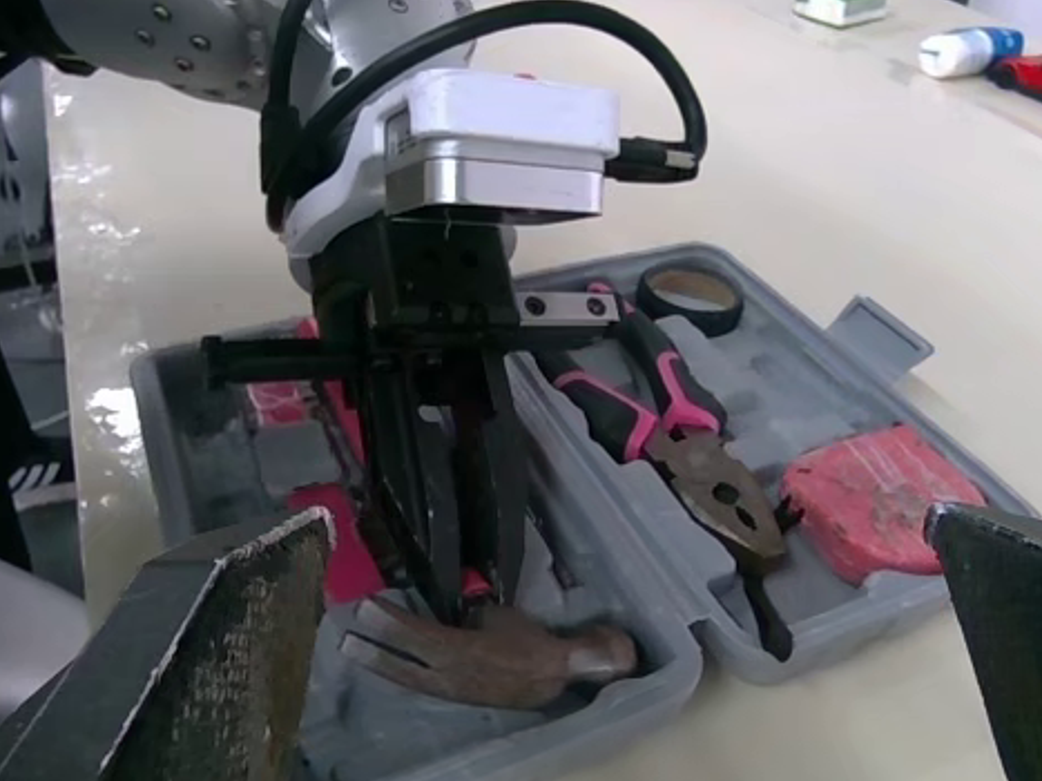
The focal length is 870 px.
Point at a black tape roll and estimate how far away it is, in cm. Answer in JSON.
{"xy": [688, 291], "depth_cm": 35.8}
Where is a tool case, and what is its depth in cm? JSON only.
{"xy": [396, 762], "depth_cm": 20.9}
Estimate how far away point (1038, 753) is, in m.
0.080
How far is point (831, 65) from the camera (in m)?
0.636
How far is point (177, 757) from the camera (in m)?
0.064
